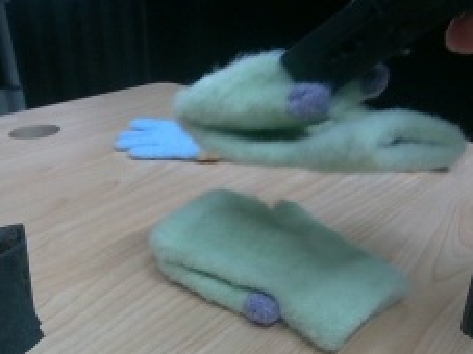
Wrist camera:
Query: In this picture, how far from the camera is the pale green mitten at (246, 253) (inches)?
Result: 8.4 in, roughly.
